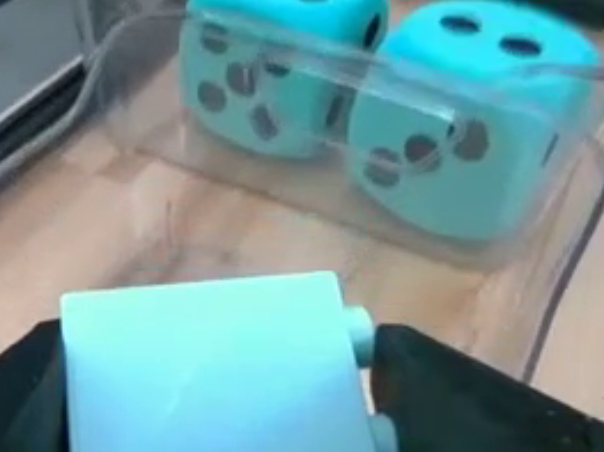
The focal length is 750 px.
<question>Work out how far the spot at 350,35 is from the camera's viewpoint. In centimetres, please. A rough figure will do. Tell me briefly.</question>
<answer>Seen from the camera, the spot at 350,35 lies at a depth of 35 cm.</answer>
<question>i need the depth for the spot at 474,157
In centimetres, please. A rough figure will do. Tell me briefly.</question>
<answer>The range from the camera to the spot at 474,157 is 32 cm.</answer>
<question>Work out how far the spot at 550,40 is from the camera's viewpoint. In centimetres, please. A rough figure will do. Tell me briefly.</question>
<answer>The z-distance from the camera to the spot at 550,40 is 33 cm.</answer>
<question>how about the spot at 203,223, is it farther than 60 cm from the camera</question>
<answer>No</answer>
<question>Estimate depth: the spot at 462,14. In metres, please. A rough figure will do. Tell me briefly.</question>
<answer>The spot at 462,14 is at a depth of 0.35 m.</answer>
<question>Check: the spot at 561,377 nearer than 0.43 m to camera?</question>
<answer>Yes</answer>
